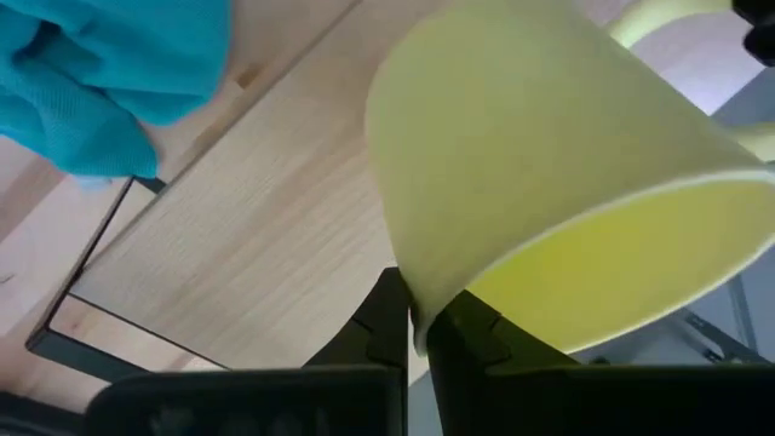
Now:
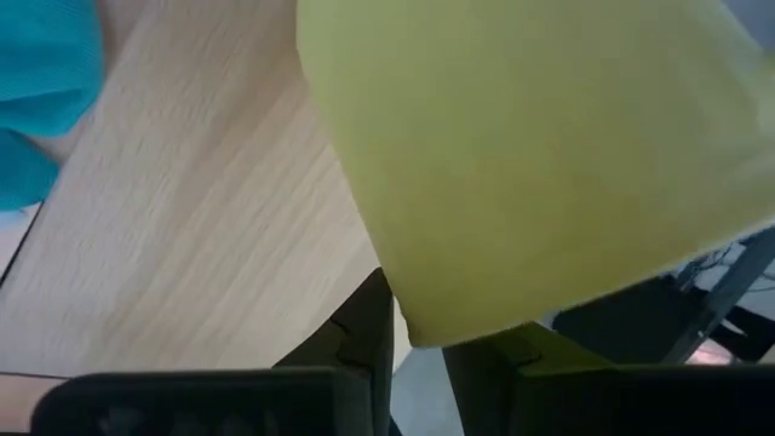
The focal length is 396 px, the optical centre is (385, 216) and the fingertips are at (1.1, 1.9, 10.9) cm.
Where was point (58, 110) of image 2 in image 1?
[174, 107]
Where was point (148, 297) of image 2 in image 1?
[218, 275]
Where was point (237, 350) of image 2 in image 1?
[264, 345]
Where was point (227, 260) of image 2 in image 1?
[286, 262]
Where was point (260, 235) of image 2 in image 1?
[319, 247]
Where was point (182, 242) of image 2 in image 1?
[259, 237]
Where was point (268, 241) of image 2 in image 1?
[323, 254]
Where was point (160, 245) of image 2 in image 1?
[243, 234]
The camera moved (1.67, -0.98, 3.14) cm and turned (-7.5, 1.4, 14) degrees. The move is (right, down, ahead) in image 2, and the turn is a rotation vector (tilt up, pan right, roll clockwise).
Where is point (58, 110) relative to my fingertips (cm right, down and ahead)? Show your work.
In image 1: (174, 107)
Lens distortion: small
With the camera's turn undone = (174, 107) rotated by (7.5, -1.4, -14) degrees = (125, 107)
Disparity in x = 125 - 58 = 67 px
Pixels from centre = 125 - 385 = -260 px
Depth = (focal length * move right - pixels from centre * move ahead) / disparity = (396 * 1.67 - (-260) * 3.14) / 67 = (661.32 - (-816.4)) / 67 = 1477.72 / 67 = 22.1 cm
Right of the camera ≈ -18.5 cm
Down from the camera ≈ -6.0 cm
From the fingertips = (right, down, depth) - fingertips = (-18.5, -6.0, 22.1) - (1.1, 1.9, 10.9) = (-19.6, -7.9, 11.2) cm
Would the fingertips close on that exact spot? no
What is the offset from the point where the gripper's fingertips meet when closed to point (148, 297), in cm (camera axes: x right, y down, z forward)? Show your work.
In image 1: (218, 275)
Lens distortion: small
With the camera's turn undone = (218, 275) rotated by (7.5, -1.4, -14) degrees = (223, 263)
Disparity in x = 223 - 148 = 75 px
Pixels from centre = 223 - 385 = -162 px
Depth = (focal length * move right - pixels from centre * move ahead) / disparity = (396 * 1.67 - (-162) * 3.14) / 75 = (661.32 - (-508.68)) / 75 = 1170 / 75 = 15.6 cm
Right of the camera = (x - centre x) * depth / focal length = (148 - 385) * 15.6 / 396 = -9.3 cm
Down from the camera = (y - centre y) * depth / focal length = (297 - 216) * 15.6 / 396 = 3.2 cm
From the fingertips = (right, down, depth) - fingertips = (-9.3, 3.2, 15.6) - (1.1, 1.9, 10.9) = (-10.4, 1.3, 4.7) cm
Would the fingertips close on that exact spot? no
